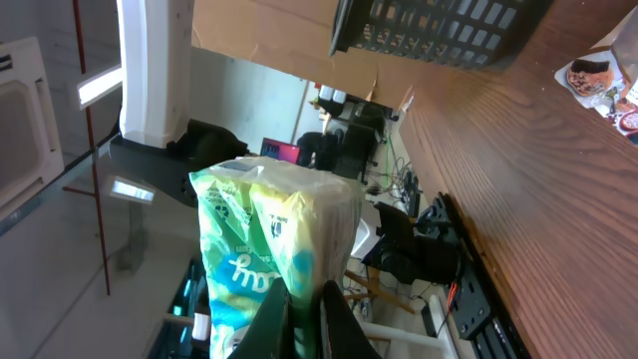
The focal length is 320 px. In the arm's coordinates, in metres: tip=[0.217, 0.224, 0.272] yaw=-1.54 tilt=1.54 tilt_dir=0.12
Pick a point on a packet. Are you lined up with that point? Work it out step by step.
Packet: pixel (268, 234)
Going straight down, the gripper lands at: (315, 296)
Offset right in the image: about 0.017 m (as if seen from straight overhead; perspective puts the point's pixel left of the landing spot)
Offset up in the image: about 0.001 m
Image right, in the arm's axes = (cos(yaw), sin(yaw)) = (cos(-1.54), sin(-1.54)) = (0.031, -1.000)
Image up, in the arm's axes = (-sin(yaw), cos(yaw)) = (1.000, 0.031)
Move = offset right * image right + offset up * image up = 0.017 * (0.031, -1.000) + 0.001 * (1.000, 0.031) = (0.002, -0.017) m
Goal = tip + move = (0.217, 0.224) + (0.002, -0.017) = (0.219, 0.207) m
Distance to move = sqrt(0.002^2 + (-0.017)^2) = 0.017 m
Lined up (within 0.02 m)? 0.017 < 0.02, so yes
